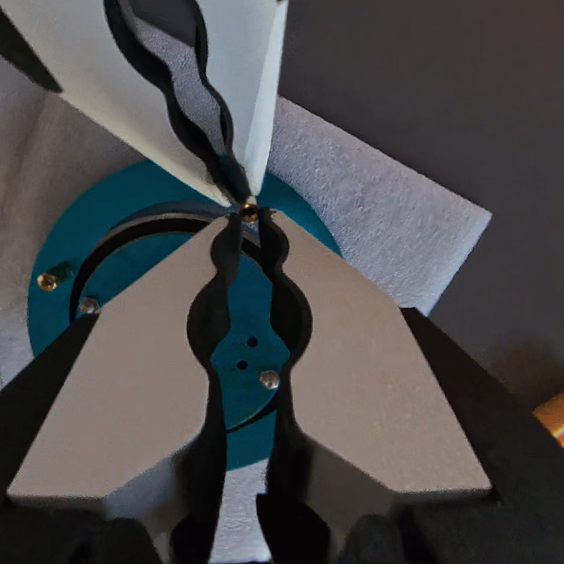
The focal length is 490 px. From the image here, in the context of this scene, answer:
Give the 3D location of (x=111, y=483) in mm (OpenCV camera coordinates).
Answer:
(-23, 27, 66)

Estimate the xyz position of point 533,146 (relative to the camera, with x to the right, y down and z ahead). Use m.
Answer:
(0.095, -0.053, 0.191)

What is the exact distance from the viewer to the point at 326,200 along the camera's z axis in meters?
0.193

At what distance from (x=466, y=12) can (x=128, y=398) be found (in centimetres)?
17.7

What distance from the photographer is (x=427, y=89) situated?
0.603 ft

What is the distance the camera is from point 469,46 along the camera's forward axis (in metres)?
0.180

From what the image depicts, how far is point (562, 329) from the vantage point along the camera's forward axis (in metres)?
0.212

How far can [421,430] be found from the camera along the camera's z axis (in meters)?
0.075

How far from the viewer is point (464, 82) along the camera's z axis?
0.183 metres

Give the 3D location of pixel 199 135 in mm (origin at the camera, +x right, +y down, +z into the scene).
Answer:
(-25, -45, 145)

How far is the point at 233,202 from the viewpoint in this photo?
15.8cm

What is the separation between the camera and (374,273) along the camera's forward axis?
20.2 cm

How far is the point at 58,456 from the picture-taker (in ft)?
0.225
